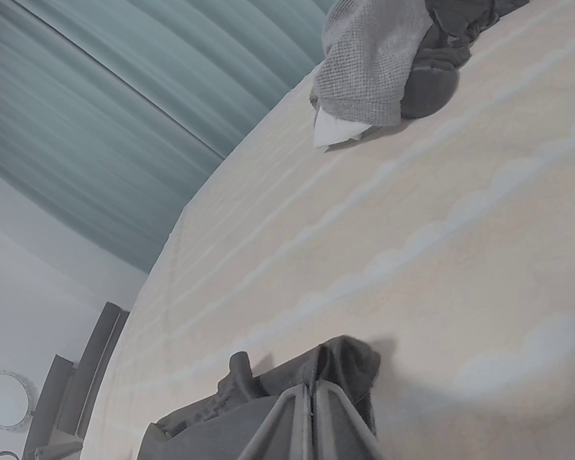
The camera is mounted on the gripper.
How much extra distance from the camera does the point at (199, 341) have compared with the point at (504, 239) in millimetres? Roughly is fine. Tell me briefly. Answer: Roughly 180 millimetres farther from the camera.
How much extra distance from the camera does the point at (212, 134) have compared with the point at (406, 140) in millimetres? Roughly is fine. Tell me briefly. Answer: Roughly 1319 millimetres farther from the camera.
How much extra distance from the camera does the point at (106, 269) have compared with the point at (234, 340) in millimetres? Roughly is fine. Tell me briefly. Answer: Roughly 1949 millimetres farther from the camera.
